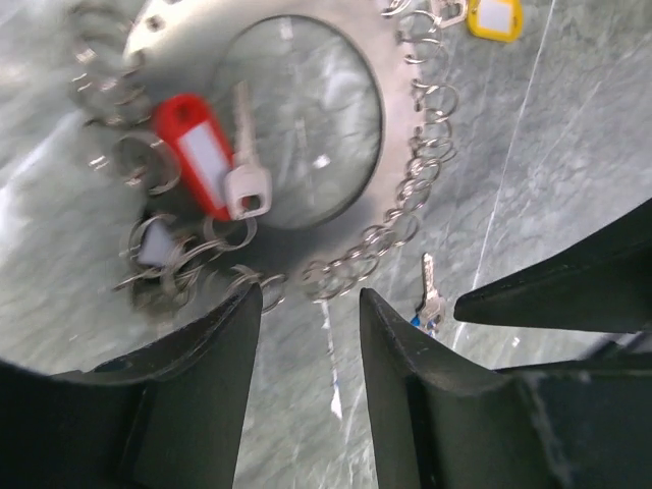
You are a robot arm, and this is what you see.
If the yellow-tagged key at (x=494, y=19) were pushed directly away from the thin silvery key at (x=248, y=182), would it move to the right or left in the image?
right
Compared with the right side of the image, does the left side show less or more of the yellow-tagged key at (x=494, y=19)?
less
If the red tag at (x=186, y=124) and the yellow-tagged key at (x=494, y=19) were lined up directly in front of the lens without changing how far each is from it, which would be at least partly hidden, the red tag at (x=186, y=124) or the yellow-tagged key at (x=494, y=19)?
the yellow-tagged key
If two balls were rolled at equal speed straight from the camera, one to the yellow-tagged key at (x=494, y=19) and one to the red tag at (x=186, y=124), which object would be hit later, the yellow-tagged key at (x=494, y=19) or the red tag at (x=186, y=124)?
the yellow-tagged key
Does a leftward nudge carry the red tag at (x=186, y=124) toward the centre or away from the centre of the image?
away from the centre
